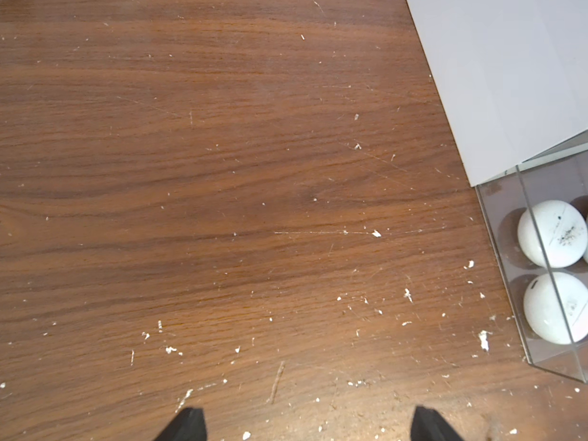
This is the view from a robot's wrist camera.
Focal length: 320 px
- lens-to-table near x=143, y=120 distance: 24 centimeters
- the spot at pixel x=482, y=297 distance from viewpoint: 25 centimeters
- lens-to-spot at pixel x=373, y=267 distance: 24 centimeters
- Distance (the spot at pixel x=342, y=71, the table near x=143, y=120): 16 centimeters
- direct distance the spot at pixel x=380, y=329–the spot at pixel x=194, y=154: 18 centimeters
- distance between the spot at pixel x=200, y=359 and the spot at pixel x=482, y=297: 22 centimeters
